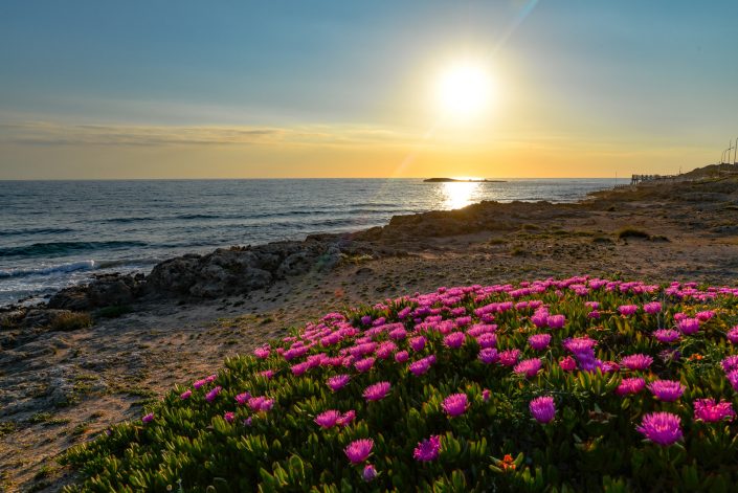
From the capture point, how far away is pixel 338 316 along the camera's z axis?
17.9 feet

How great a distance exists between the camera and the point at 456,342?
9.23 feet

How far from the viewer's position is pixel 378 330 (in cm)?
401

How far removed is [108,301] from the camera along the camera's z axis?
55.3ft

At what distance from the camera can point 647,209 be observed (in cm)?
4419

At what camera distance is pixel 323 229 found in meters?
47.7

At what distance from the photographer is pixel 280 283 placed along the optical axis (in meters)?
17.5

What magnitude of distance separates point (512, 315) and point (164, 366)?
878 cm

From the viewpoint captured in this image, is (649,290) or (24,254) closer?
(649,290)

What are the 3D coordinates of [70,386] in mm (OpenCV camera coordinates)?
(-6084, 2861, 8406)

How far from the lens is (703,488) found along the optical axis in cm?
141

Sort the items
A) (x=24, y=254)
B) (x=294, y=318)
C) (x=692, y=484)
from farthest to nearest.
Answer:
(x=24, y=254)
(x=294, y=318)
(x=692, y=484)

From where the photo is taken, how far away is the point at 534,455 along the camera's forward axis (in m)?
1.73

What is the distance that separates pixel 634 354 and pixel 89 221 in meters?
61.8

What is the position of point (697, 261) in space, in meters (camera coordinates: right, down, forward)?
(12.48, 0.56, 15.65)

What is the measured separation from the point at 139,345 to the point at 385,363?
10692 millimetres

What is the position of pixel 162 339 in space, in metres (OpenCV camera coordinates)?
(-5.96, 2.69, 11.91)

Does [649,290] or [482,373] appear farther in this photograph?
[649,290]

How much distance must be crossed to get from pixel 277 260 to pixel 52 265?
18.4 metres

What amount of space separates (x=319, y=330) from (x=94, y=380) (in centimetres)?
673

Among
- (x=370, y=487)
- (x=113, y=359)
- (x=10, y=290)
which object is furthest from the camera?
(x=10, y=290)

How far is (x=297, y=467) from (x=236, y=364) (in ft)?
8.72

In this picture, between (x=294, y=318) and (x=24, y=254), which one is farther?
(x=24, y=254)
